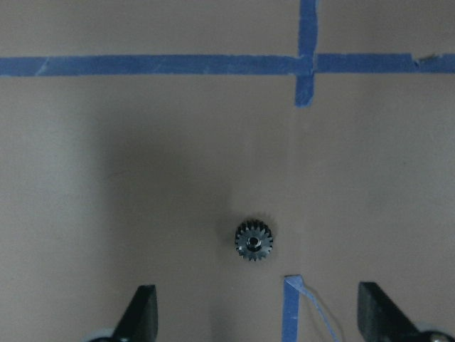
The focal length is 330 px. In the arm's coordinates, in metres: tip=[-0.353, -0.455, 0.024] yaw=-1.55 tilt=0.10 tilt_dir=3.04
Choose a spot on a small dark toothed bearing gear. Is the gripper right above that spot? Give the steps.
Small dark toothed bearing gear: pixel (253, 234)
Where the gripper would land: (251, 260)
Error right in the picture ≈ 0.001 m
Error up in the picture ≈ 0.016 m
Picture right, in the arm's axes = (cos(yaw), sin(yaw)) = (cos(-1.55), sin(-1.55)) = (0.021, -1.000)
Picture up, in the arm's axes = (-sin(yaw), cos(yaw)) = (1.000, 0.021)
Move = error right × picture right + error up × picture up = 0.001 × (0.021, -1.000) + 0.016 × (1.000, 0.021) = (0.016, -0.001) m
New position = tip + move = (-0.353, -0.455) + (0.016, -0.001) = (-0.337, -0.456) m
Length of the move = √(0.016² + (-0.001)²) = 0.016 m
Lined up (within 0.02 m)? 0.016 < 0.02, so yes
